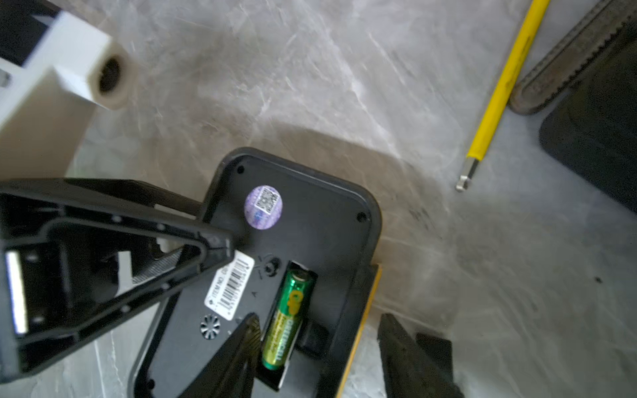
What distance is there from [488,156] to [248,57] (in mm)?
208

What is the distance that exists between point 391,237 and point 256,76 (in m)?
0.171

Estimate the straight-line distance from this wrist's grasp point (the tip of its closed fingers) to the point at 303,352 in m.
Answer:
0.028

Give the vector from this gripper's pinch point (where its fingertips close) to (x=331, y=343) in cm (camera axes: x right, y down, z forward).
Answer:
(0.6, 1.5, 1.3)

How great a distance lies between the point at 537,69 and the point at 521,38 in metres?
0.023

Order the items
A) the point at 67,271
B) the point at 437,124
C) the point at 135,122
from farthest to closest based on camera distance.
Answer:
the point at 135,122 > the point at 437,124 > the point at 67,271

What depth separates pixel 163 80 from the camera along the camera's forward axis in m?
0.236

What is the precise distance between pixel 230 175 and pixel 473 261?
0.152 meters

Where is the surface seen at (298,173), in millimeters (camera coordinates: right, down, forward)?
(-10, -13, 128)

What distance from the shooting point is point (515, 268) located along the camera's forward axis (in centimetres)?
12.1

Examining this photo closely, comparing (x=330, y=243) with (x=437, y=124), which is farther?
(x=437, y=124)

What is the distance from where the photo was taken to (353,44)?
0.179 m

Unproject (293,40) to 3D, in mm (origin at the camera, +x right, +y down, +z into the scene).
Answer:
(-21, -129, 197)

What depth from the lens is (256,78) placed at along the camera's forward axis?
0.200 m

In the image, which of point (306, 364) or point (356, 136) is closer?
point (306, 364)

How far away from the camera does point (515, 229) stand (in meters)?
0.124

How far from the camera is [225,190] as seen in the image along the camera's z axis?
0.141 metres

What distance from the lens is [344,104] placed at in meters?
0.170

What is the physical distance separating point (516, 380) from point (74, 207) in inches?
8.34

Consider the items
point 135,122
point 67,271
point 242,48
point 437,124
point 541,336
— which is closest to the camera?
point 67,271

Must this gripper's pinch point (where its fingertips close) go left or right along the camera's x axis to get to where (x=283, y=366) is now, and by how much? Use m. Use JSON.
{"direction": "left", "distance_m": 0.018}

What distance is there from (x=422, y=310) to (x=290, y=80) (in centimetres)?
18.4

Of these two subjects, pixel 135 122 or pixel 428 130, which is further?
pixel 135 122

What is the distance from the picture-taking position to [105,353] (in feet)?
0.606

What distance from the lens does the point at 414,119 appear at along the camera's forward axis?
0.153m

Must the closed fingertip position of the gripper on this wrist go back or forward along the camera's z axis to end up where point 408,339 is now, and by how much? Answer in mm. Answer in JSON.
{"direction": "back", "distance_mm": 17}

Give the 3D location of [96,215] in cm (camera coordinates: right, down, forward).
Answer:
(-9.0, 0.7, 9.1)
